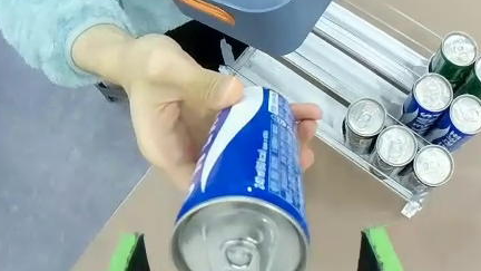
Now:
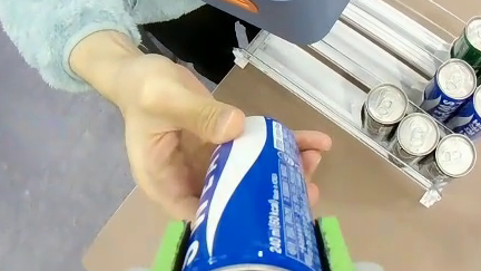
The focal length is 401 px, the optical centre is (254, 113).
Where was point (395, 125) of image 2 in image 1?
[375, 137]
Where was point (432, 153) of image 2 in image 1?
[410, 163]
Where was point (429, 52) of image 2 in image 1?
[407, 68]
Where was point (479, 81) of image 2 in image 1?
[456, 94]
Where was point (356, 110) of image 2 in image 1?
[338, 125]
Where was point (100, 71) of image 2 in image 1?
moved
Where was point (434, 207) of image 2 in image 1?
[416, 217]
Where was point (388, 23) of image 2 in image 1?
[368, 41]
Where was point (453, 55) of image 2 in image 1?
[431, 70]
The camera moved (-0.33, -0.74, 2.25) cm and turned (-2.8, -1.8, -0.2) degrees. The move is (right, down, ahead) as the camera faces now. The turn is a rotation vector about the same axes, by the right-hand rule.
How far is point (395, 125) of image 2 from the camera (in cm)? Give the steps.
Same point in image 1: (375, 137)
Lens distortion: too large to triangulate
Estimated depth ≈ 47.5 cm
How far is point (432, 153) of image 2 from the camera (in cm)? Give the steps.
Same point in image 1: (410, 163)
Lens distortion: too large to triangulate
Estimated depth ≈ 45.7 cm
